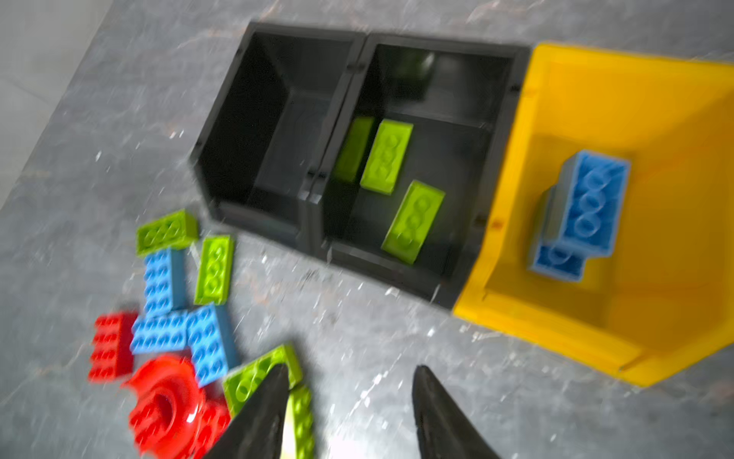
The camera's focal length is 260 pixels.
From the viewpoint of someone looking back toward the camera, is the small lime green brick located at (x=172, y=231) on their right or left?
right
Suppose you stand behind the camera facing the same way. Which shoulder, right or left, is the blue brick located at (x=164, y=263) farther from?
right
